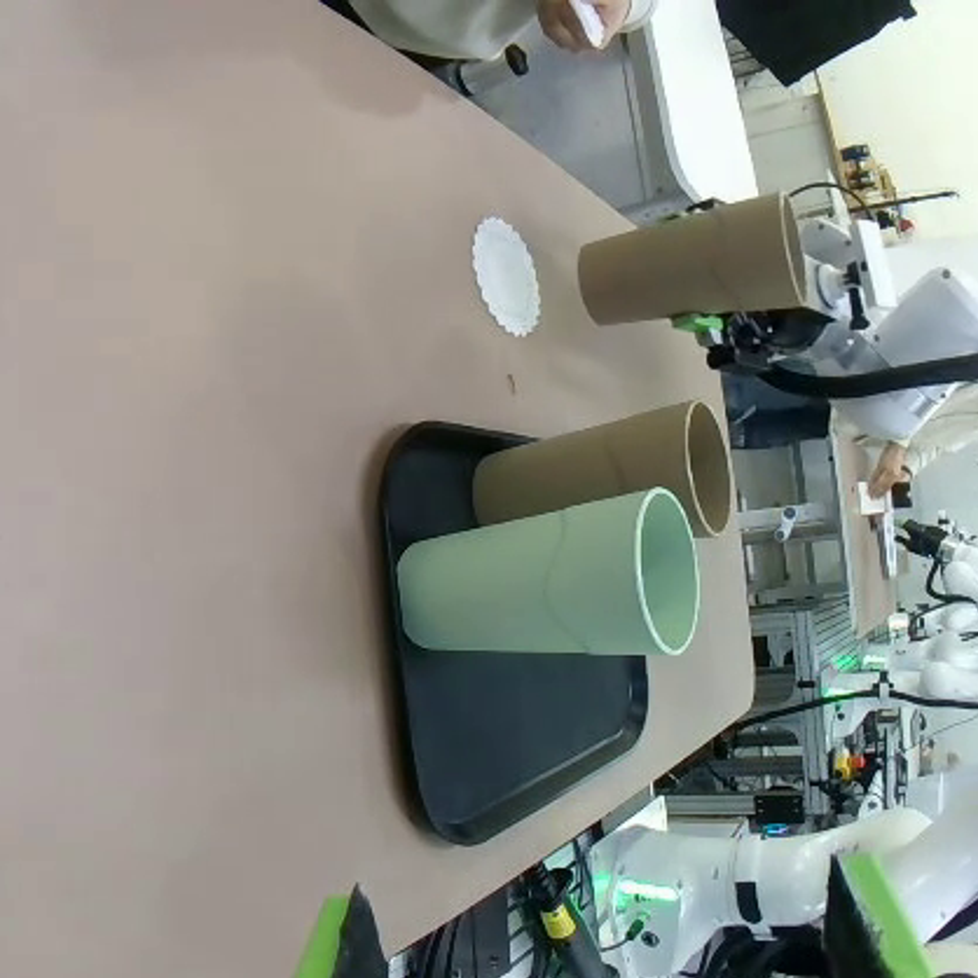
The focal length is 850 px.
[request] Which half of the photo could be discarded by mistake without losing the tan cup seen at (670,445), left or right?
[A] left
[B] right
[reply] [A]
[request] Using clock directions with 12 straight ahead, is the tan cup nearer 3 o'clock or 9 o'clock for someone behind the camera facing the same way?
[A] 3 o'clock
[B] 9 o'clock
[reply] [A]
